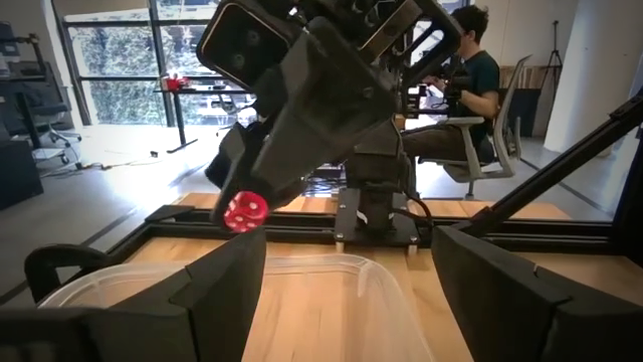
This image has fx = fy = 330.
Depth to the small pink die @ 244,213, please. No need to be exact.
15cm
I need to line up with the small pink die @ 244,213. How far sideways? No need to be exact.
left: 5cm
